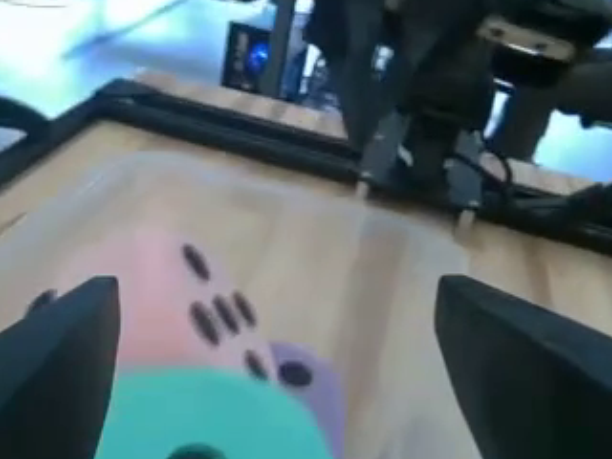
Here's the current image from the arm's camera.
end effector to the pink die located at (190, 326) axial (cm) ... 8.5
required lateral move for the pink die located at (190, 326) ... left
